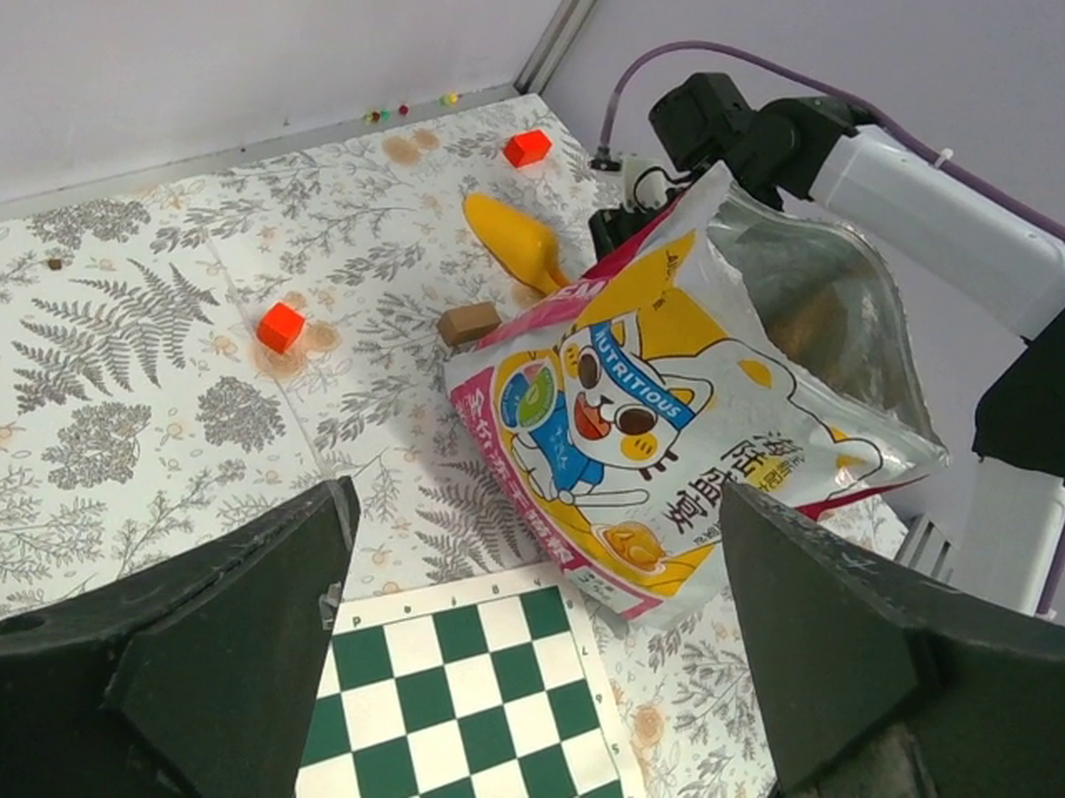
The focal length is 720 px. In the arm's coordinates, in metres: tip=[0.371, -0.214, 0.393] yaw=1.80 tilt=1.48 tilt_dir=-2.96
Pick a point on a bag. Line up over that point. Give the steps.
Bag: at (633, 399)
Where the gripper would land: (253, 750)
Error right in the picture: about 0.148 m
Error up in the picture: about 0.178 m
Picture right, in the arm's axes = (cos(yaw), sin(yaw)) = (cos(1.80), sin(1.80)) = (-0.227, 0.974)
Picture up, in the arm's axes = (-sin(yaw), cos(yaw)) = (-0.974, -0.227)
Move = error right * picture right + error up * picture up = 0.148 * (-0.227, 0.974) + 0.178 * (-0.974, -0.227) = (-0.207, 0.104) m
Goal = tip + move = (0.371, -0.214) + (-0.207, 0.104) = (0.164, -0.110) m
Distance to move = sqrt((-0.207)^2 + 0.104^2) = 0.232 m
Lined up to begin with (within 0.02 m)? 0.232 >= 0.02, so no
